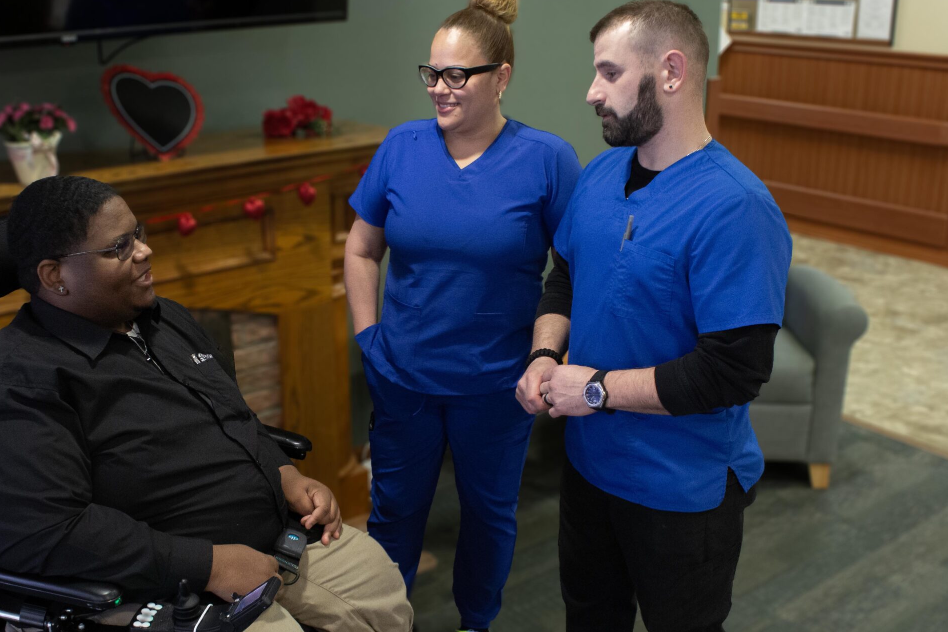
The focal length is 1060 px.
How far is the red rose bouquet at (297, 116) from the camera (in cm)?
278.3
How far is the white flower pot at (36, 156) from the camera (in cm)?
233.0
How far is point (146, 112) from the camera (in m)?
2.498
